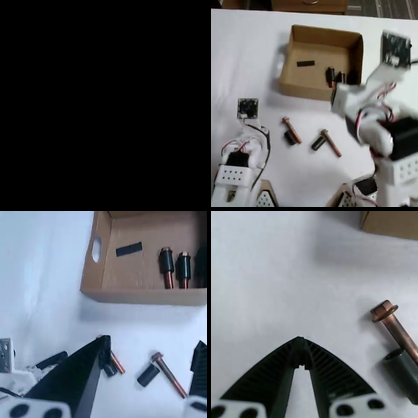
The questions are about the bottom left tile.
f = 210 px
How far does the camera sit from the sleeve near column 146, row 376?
About 30.4 centimetres.
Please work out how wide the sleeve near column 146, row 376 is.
Looks like 1.6 centimetres.
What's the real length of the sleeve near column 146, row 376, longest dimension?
About 3.6 centimetres, I think.
